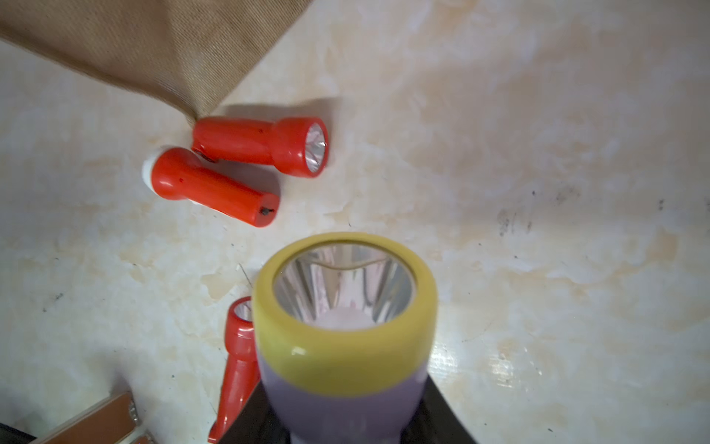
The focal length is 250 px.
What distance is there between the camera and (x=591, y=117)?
6.69 inches

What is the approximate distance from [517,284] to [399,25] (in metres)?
0.21

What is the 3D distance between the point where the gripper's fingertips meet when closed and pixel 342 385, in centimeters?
5.0

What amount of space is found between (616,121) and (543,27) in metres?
0.08

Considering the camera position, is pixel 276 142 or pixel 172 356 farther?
pixel 172 356

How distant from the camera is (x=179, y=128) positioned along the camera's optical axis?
10.65 inches

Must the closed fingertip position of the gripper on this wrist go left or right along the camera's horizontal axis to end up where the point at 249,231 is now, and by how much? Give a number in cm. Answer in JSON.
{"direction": "left", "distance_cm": 9.7}

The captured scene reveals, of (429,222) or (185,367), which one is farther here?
(185,367)

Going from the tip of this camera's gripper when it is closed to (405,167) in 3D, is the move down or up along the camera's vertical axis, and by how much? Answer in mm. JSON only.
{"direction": "up", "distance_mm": 86}

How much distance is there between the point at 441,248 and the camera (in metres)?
0.20

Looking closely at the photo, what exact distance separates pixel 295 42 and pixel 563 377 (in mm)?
330

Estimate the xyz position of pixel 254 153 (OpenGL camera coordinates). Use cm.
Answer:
(-7.6, 4.6, -20.5)

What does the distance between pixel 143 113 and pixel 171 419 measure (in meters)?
0.32

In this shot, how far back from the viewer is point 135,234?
28.9 centimetres

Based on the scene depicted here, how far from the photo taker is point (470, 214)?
19.1cm

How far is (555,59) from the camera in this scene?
176 mm

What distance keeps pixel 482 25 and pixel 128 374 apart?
48.6 centimetres

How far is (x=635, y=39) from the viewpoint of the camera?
0.16 meters

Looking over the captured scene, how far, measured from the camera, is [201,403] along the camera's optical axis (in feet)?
0.86

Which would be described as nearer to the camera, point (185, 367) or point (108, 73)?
point (108, 73)

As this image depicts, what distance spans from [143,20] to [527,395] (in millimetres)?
368

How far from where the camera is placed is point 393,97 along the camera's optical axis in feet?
0.68

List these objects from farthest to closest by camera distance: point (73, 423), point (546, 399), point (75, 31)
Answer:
point (73, 423), point (546, 399), point (75, 31)

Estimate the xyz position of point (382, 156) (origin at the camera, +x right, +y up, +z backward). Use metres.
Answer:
(0.030, 0.045, -0.210)

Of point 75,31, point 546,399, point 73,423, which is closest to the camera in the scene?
point 75,31

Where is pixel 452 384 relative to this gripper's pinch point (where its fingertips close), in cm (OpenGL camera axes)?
(8.3, -7.4, -9.9)

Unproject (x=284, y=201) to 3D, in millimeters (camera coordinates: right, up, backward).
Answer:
(-58, 11, -235)
